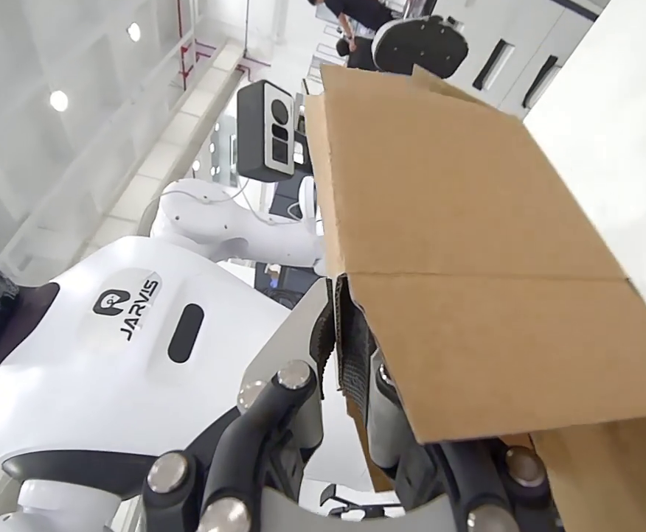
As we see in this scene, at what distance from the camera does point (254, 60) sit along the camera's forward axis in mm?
6621

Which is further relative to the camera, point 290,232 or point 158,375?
point 290,232

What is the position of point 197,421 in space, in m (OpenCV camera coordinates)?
(-0.128, 0.157, 0.356)

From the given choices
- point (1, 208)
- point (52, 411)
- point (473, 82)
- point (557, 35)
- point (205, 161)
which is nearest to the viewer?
point (52, 411)

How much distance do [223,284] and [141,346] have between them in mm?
119

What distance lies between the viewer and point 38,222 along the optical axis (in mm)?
4042

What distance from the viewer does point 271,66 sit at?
664.6 cm

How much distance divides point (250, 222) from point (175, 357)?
0.270 metres

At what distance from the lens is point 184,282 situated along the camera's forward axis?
41.7 centimetres

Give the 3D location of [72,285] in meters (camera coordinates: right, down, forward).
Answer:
(-0.272, 0.023, 0.408)

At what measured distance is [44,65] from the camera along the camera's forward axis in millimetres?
3685

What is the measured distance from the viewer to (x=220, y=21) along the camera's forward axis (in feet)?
20.424

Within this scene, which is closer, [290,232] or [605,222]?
[605,222]

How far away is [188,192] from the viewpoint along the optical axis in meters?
0.567

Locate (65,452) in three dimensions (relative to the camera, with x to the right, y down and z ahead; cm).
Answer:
(-23.5, 16.9, 32.6)

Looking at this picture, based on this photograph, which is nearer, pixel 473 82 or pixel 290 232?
pixel 290 232

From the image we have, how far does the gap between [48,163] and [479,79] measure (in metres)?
4.620

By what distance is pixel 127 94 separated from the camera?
15.864ft

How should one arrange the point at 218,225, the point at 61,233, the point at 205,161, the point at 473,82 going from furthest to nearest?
the point at 205,161 → the point at 61,233 → the point at 473,82 → the point at 218,225

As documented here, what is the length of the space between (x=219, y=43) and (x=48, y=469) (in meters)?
7.455

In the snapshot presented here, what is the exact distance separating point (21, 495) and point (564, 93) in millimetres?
877

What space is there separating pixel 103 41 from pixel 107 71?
1.016 ft

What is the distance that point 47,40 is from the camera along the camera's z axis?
363.3cm
